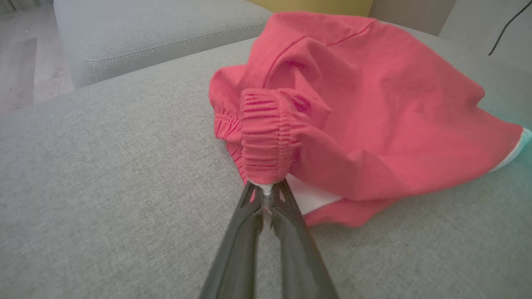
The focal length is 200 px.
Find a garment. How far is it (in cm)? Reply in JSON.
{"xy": [348, 112], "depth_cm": 16.4}
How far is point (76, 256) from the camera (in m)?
0.10
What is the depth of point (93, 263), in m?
0.10
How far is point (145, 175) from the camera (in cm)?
13.6
